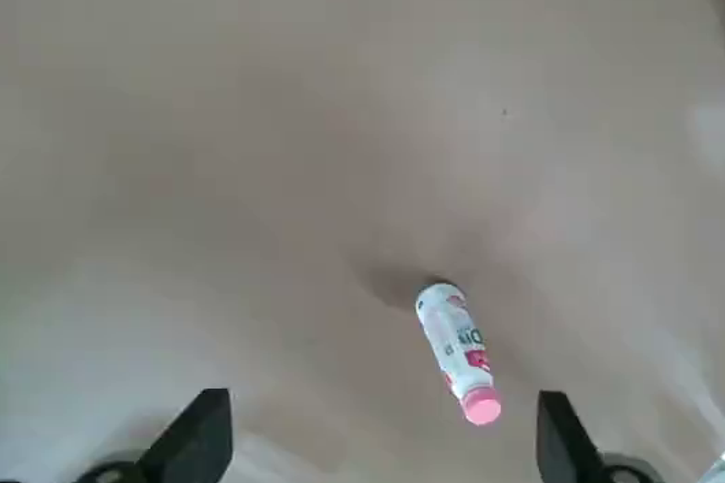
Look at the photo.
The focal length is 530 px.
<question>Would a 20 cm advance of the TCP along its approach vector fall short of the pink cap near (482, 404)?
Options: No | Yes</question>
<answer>Yes</answer>
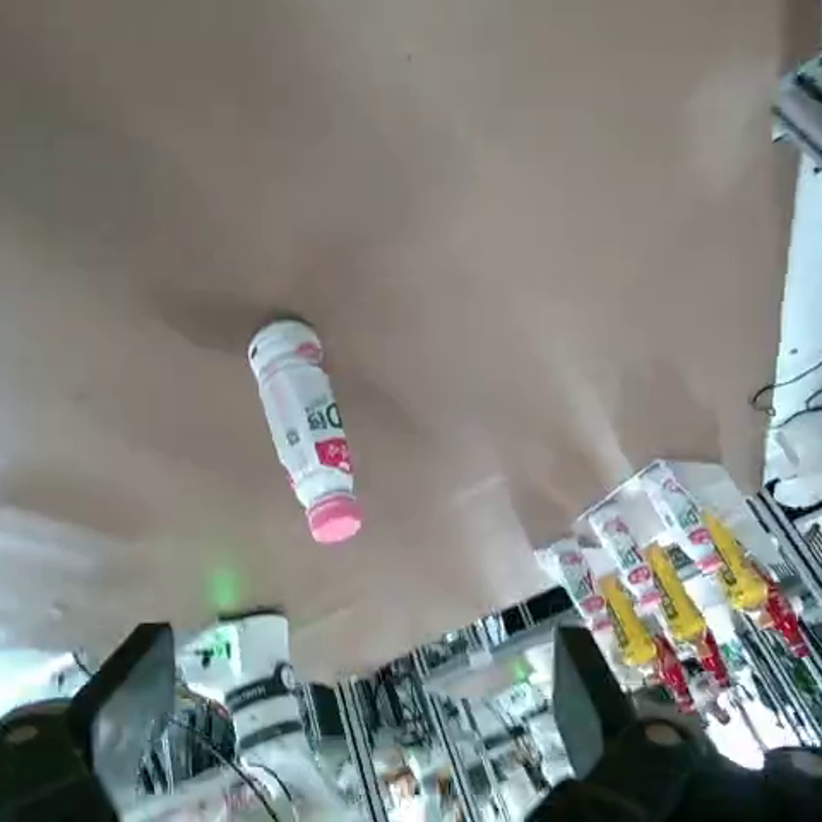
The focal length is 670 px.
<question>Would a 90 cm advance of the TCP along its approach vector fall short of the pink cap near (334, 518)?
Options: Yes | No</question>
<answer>No</answer>
